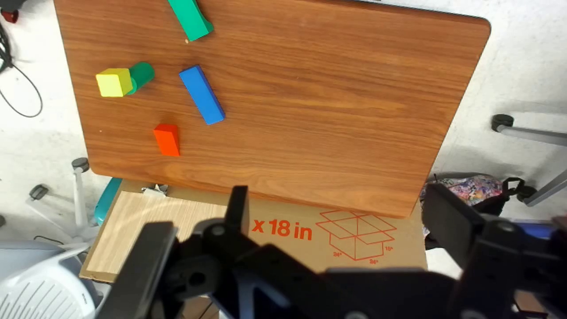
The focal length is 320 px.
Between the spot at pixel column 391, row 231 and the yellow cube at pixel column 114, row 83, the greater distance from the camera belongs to the spot at pixel column 391, row 231.
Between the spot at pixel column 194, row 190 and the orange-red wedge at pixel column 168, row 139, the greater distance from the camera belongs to the spot at pixel column 194, row 190.
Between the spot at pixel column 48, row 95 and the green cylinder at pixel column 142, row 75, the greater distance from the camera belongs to the spot at pixel column 48, row 95.
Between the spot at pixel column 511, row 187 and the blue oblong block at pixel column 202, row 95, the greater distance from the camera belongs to the spot at pixel column 511, row 187.
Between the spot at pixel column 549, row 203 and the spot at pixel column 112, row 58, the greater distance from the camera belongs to the spot at pixel column 549, row 203.
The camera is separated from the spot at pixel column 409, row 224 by sixty centimetres.
